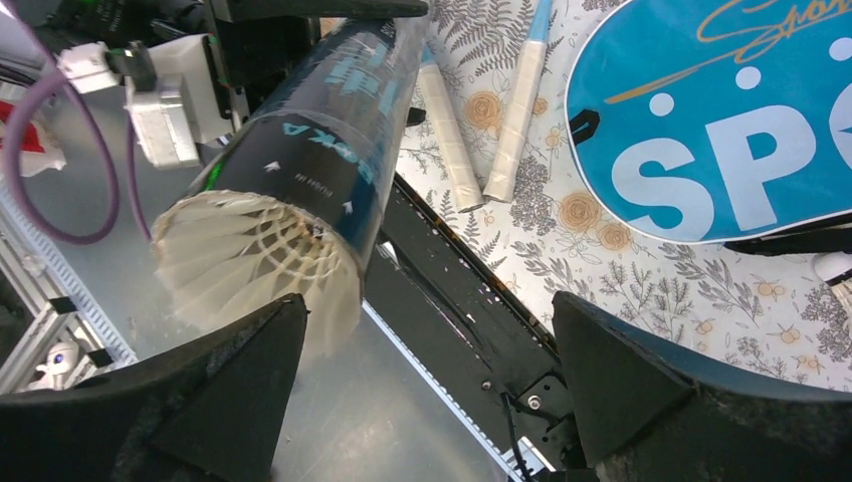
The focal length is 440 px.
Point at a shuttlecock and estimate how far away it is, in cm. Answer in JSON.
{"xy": [246, 250], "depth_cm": 15.4}
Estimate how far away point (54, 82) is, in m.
0.211
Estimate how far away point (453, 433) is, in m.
0.493
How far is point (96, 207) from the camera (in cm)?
64.0
